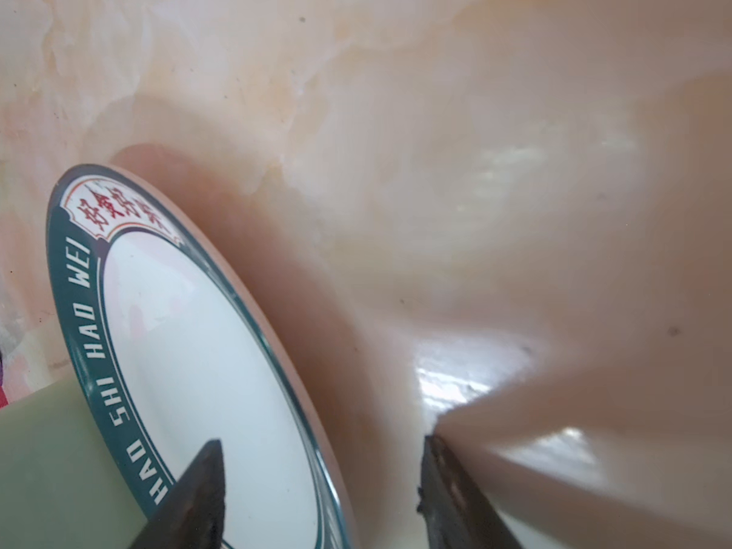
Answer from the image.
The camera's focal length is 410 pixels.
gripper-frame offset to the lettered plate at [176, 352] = left 56mm, then down 22mm, then forward 60mm
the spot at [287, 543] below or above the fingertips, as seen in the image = below
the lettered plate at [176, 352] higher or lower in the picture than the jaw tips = higher
